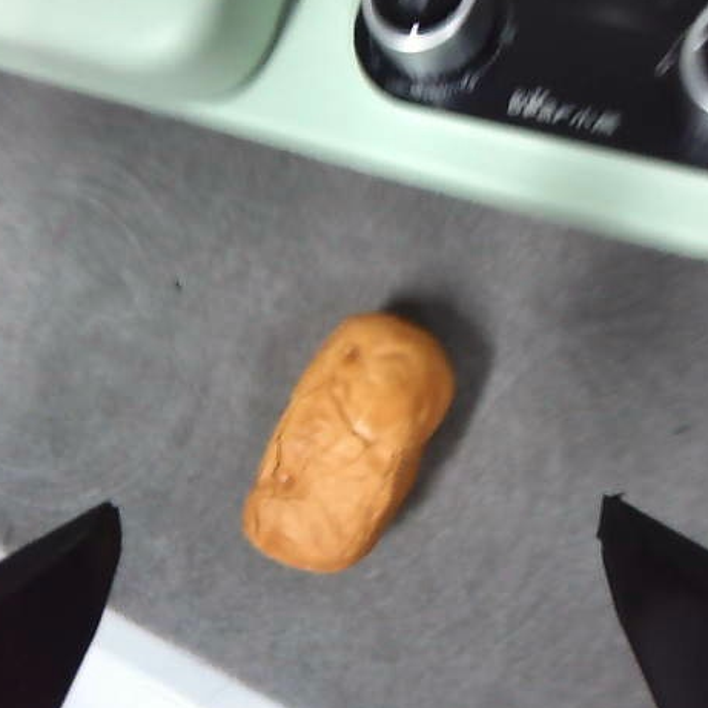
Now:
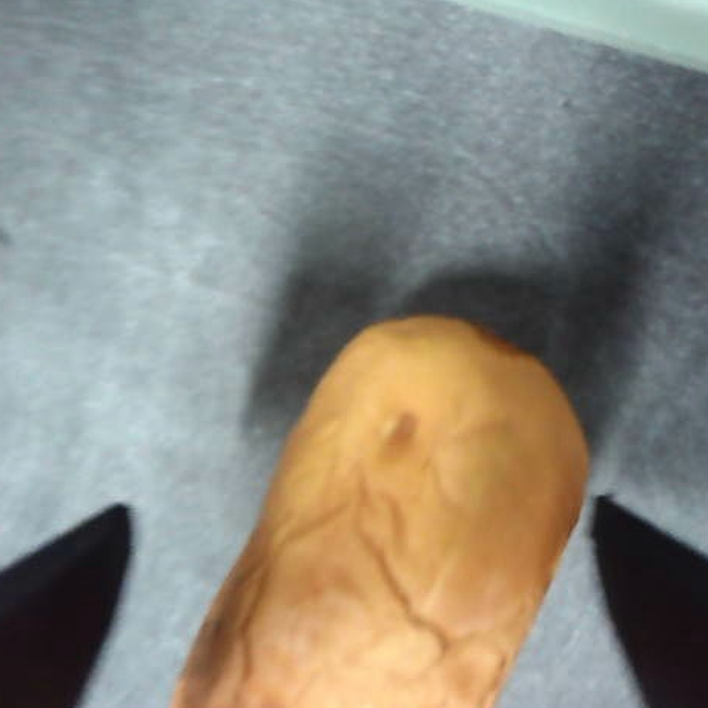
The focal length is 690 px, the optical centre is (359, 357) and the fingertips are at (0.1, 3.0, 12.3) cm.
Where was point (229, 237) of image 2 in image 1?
[292, 284]
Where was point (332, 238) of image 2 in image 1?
[341, 285]
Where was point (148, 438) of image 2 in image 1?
[243, 392]
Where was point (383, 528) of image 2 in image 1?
[340, 392]
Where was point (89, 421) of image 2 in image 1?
[213, 383]
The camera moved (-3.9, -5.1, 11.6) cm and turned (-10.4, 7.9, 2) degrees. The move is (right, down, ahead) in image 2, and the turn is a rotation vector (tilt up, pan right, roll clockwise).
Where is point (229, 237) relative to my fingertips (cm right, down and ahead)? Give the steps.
Match in image 1: (292, 284)
Lens distortion: small
With the camera's turn undone = (292, 284) rotated by (10.4, -7.9, -2) degrees = (184, 154)
Shift in y = 154 - 237 = -83 px
Pixels from centre = 154 - 357 = -203 px
Depth = (focal length * move down - pixels from centre * move ahead) / shift = (690 * (-5.1) - (-203) * 11.6) / (-83) = (-3519 - (-2354.8)) / (-83) = -1164.2 / (-83) = 14.0 cm
Right of the camera = (x - centre x) * depth / focal length = (229 - 359) * 14.0 / 690 = -2.6 cm
Down from the camera = (y - centre y) * depth / focal length = (237 - 357) * 14.0 / 690 = -2.4 cm
Offset = (right, down, depth) - fingertips = (-2.6, -2.4, 14.0) - (0.1, 3.0, 12.3) = (-2.7, -5.4, 1.7) cm
Between the fingers? no
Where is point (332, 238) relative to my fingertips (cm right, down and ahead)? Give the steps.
Match in image 1: (341, 285)
Lens distortion: small
With the camera's turn undone = (341, 285) rotated by (10.4, -7.9, -2) degrees = (237, 155)
Shift in x = 237 - 332 = -95 px
Pixels from centre = 237 - 359 = -122 px
Depth = (focal length * move right - pixels from centre * move ahead) / shift = (690 * (-3.9) - (-122) * 11.6) / (-95) = (-2691 - (-1415.2)) / (-95) = -1275.8 / (-95) = 13.4 cm
Right of the camera = (x - centre x) * depth / focal length = (332 - 359) * 13.4 / 690 = -0.5 cm
Down from the camera = (y - centre y) * depth / focal length = (238 - 357) * 13.4 / 690 = -2.3 cm
Offset = (right, down, depth) - fingertips = (-0.5, -2.3, 13.4) - (0.1, 3.0, 12.3) = (-0.6, -5.3, 1.1) cm
Between the fingers? no
